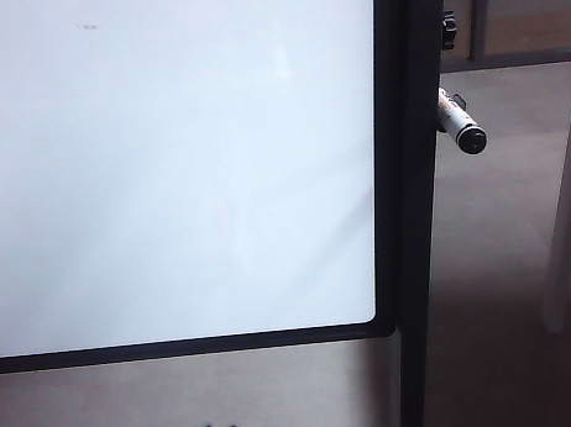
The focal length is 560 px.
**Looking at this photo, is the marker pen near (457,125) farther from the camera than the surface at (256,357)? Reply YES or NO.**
NO

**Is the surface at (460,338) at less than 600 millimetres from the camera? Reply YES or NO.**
NO

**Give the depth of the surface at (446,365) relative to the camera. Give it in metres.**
1.348 metres

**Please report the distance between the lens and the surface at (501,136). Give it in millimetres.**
2345 millimetres

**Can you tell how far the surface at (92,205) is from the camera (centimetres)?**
38.8 centimetres

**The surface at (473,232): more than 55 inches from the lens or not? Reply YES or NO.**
YES

